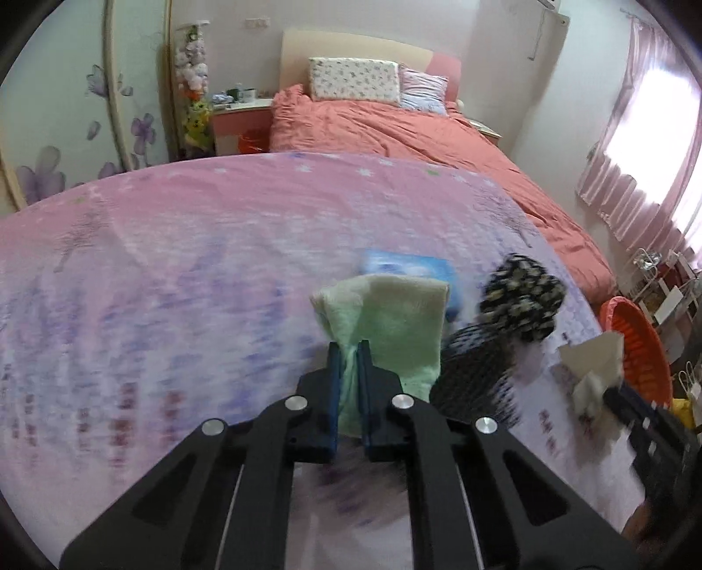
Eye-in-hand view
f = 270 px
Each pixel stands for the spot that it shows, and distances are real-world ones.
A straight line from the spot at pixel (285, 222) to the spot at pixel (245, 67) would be seventy-nine inches long.
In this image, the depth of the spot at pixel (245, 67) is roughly fifty-four inches.
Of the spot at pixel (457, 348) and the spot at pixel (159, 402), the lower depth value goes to the spot at pixel (159, 402).
